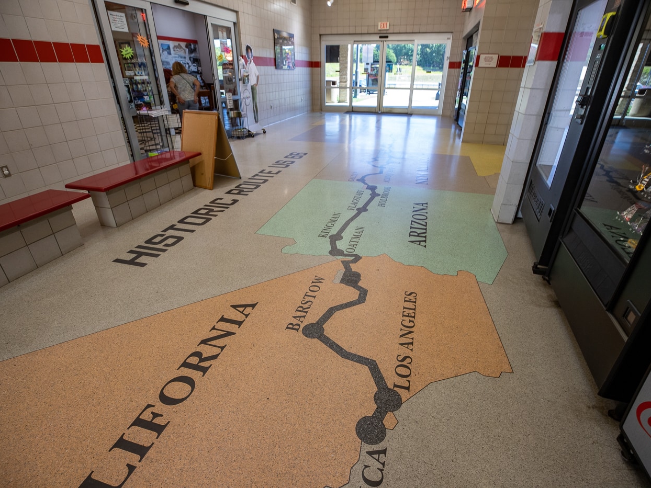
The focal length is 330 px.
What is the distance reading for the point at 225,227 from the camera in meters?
3.38

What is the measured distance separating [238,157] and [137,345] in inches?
182

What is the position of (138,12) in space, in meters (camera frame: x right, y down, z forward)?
(-2.79, -3.47, 4.97)

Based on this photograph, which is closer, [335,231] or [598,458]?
[598,458]

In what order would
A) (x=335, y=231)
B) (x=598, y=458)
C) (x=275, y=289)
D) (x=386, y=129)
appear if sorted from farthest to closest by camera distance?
(x=386, y=129)
(x=335, y=231)
(x=275, y=289)
(x=598, y=458)

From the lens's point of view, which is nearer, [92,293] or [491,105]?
[92,293]

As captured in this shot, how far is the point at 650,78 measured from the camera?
168 cm

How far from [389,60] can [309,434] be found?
11693 mm

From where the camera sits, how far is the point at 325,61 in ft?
36.7

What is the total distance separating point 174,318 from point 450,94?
11048mm

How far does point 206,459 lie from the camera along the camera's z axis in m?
1.38

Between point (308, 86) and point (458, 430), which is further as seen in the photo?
point (308, 86)

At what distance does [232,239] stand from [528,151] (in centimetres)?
298

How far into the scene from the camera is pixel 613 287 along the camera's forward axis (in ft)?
5.16

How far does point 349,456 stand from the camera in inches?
54.3

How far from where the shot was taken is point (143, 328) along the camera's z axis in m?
2.08

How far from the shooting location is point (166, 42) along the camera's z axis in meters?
7.62

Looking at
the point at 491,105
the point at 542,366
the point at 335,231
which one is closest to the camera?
the point at 542,366

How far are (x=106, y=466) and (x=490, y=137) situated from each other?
8.06 m

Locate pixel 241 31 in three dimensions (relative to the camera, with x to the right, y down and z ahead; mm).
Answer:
(-1842, -4670, 7253)

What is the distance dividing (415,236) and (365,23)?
9781 mm

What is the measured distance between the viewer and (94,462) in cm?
138

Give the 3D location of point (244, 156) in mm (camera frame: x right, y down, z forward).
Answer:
(-1490, -1624, 6096)
